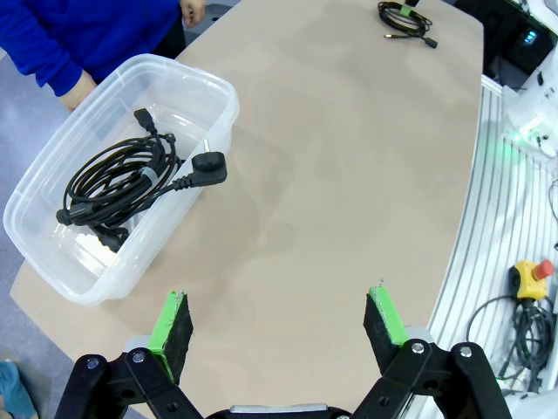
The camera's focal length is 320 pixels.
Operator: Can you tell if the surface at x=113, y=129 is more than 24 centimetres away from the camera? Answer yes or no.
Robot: Yes.
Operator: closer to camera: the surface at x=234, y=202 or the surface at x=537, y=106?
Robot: The surface at x=234, y=202.
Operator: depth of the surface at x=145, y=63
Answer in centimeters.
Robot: 40.9 centimetres.
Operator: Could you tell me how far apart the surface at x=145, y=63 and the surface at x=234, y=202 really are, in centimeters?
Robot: 25.3 centimetres.
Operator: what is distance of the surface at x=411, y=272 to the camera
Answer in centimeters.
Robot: 42.1 centimetres.
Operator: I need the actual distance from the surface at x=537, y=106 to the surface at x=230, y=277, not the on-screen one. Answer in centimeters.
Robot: 88.2 centimetres.
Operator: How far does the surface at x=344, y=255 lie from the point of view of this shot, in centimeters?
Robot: 42.8 centimetres.
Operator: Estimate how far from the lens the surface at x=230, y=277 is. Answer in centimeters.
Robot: 41.2 centimetres.
